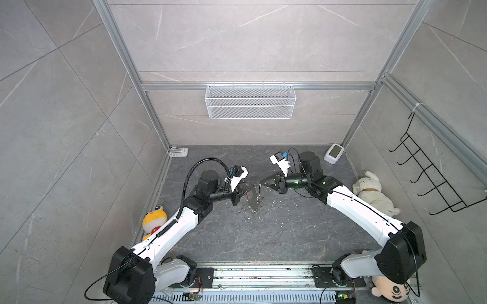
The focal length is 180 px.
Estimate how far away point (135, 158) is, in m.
0.93
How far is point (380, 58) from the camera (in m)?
0.86
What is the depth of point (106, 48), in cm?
73.9
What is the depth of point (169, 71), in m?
0.90
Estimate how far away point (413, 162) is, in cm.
74.4
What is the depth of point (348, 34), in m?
0.80
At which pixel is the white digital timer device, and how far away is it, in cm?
(332, 156), 112.5 cm
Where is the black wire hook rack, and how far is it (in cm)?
(439, 185), 64.2 cm
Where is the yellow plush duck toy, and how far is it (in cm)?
(153, 220), 83.1 cm
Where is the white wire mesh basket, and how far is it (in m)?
(230, 103), 0.904 m
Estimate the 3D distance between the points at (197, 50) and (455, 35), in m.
0.94
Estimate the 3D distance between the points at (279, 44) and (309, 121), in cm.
48.7
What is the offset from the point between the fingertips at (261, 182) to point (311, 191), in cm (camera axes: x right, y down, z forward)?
15.6, 1.6, -12.5
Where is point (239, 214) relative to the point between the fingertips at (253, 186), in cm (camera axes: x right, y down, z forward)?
-6.3, 16.7, 19.1
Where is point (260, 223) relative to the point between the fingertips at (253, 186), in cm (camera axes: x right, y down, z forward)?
3.7, 20.3, 16.1
